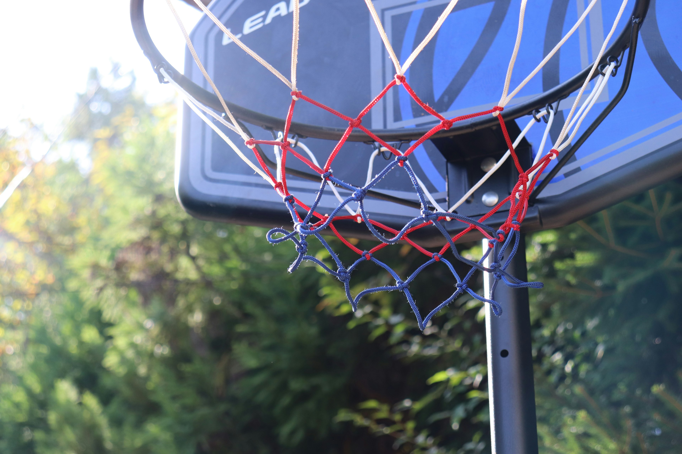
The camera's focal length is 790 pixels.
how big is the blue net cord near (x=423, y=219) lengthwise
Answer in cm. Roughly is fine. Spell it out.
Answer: Twenty-five centimetres.
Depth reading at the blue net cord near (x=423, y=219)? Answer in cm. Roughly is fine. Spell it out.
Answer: Seventy centimetres.
